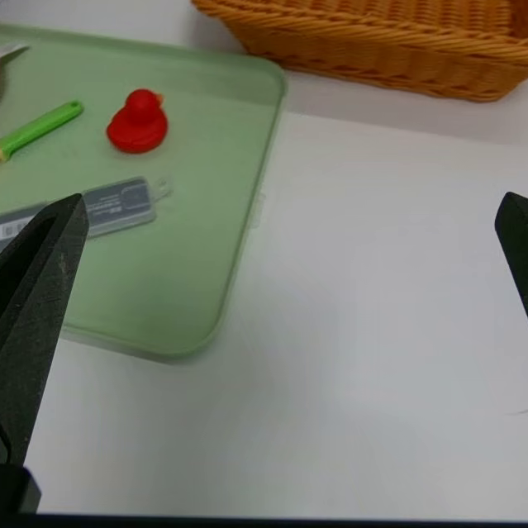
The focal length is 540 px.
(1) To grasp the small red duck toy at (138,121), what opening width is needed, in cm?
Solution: approximately 3.9 centimetres
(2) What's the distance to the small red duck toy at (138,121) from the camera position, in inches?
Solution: approximately 16.3 inches
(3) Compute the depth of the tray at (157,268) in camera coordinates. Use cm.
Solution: approximately 38.5 centimetres
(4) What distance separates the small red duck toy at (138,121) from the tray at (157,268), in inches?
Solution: approximately 4.6 inches
